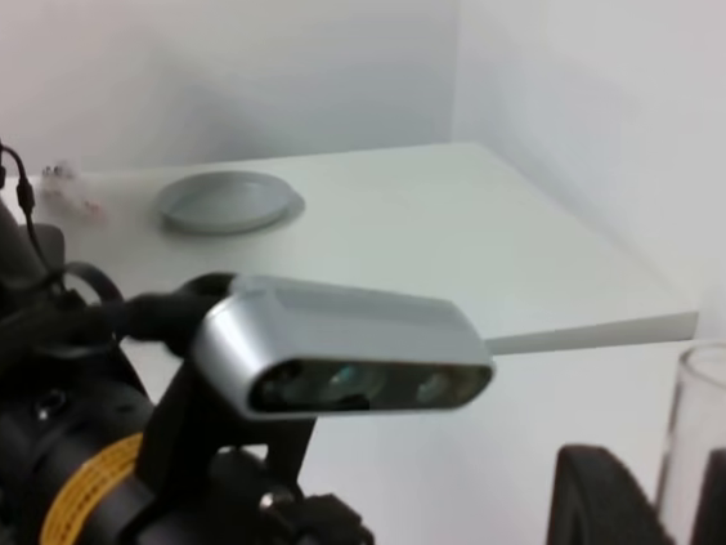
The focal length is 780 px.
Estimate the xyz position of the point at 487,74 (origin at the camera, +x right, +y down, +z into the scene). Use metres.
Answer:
(0.184, -0.294, 1.187)

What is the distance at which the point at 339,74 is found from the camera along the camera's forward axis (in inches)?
50.13

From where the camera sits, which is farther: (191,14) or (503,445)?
(191,14)

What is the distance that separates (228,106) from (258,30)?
0.411 ft

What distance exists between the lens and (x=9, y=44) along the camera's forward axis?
3.788 feet

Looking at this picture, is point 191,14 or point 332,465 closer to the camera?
point 332,465

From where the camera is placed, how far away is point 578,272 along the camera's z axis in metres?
0.853

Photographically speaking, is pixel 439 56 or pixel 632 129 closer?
pixel 632 129

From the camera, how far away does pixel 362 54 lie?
126.6 centimetres

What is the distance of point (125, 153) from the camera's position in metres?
1.259

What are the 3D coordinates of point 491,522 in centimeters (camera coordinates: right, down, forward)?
(8.8, 17.3, 54.2)

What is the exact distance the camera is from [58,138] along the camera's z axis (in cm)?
122.7

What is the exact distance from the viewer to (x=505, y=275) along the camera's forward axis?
84.2 centimetres

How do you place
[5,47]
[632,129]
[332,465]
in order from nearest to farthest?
[332,465] → [632,129] → [5,47]

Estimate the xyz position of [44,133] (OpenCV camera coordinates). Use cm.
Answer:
(-49.6, -21.6, 121.9)

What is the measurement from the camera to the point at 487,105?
119.8 centimetres

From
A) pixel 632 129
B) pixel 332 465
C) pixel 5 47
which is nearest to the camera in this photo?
pixel 332 465

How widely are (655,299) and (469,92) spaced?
1.826 ft

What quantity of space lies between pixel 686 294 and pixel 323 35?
70.6 centimetres

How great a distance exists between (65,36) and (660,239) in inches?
34.58

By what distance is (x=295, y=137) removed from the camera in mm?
1310

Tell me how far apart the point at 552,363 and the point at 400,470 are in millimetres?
196

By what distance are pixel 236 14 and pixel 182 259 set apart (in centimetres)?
49.8
